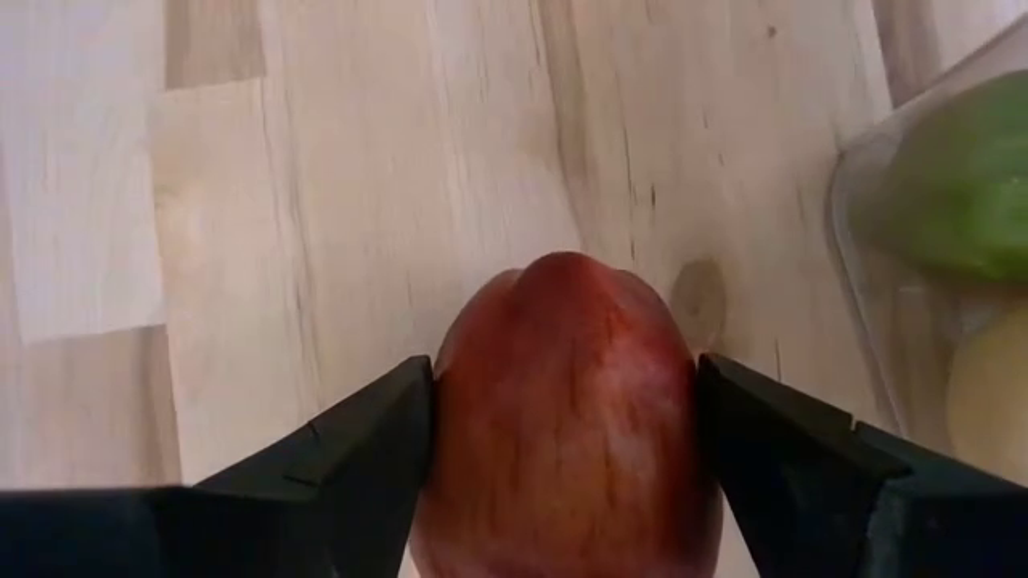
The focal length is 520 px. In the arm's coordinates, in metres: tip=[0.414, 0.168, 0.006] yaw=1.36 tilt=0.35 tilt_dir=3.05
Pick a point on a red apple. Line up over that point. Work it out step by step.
Red apple: at (561, 419)
Spot straight below the gripper: (573, 380)
Gap right in the image ~ -0.004 m
Gap up in the image ~ -0.002 m
Image right, in the arm's axes = (cos(yaw), sin(yaw)) = (cos(1.36), sin(1.36)) = (0.209, 0.978)
Image up, in the arm's axes = (-sin(yaw), cos(yaw)) = (-0.978, 0.209)
Move = gap right * image right + gap up * image up = -0.004 * (0.209, 0.978) + (-0.002) * (-0.978, 0.209) = (0.001, -0.004) m
Target = tip + move = (0.414, 0.168) + (0.001, -0.004) = (0.415, 0.164) m
Distance to move = sqrt(0.001**2 + (-0.004)**2) = 0.004 m
Lined up before moving (within 0.02 m)? 0.004 < 0.02, so yes
